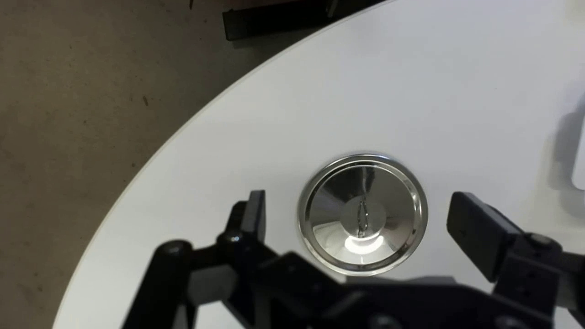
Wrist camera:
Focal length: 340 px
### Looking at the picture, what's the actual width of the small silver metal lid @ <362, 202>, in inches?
Close to 4 inches.

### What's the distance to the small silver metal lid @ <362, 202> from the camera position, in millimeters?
Close to 269 millimeters.

